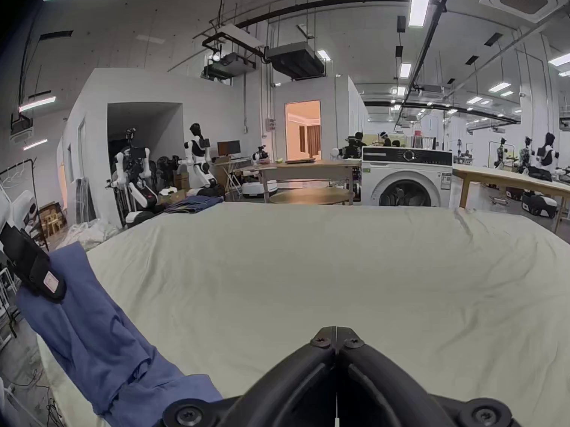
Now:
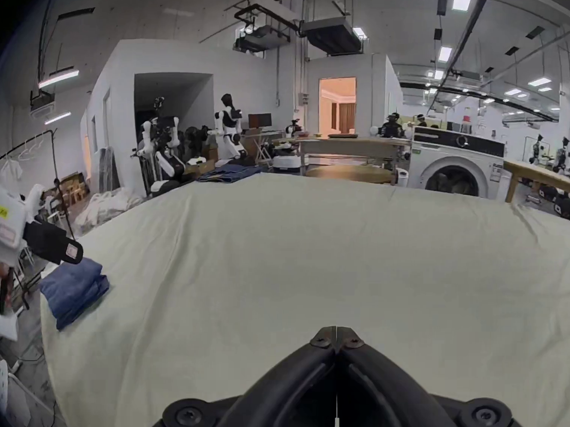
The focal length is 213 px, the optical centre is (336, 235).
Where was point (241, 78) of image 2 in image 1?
[209, 106]
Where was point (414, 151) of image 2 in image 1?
[364, 170]
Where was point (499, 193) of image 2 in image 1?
[452, 201]
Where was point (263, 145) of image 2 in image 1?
[232, 173]
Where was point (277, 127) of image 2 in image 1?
[245, 153]
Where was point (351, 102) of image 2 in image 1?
[317, 124]
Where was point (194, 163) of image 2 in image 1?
[166, 194]
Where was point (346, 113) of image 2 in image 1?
[314, 136]
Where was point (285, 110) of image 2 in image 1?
[253, 136]
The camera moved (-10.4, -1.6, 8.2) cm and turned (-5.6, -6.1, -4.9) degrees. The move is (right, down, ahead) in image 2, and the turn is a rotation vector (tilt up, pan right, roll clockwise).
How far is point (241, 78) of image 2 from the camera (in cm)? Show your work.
In image 1: (209, 106)
Lens distortion: too large to triangulate
Depth ≈ 406.8 cm
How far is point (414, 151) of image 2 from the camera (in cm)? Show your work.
In image 1: (364, 170)
Lens distortion: too large to triangulate
Depth ≈ 114.2 cm
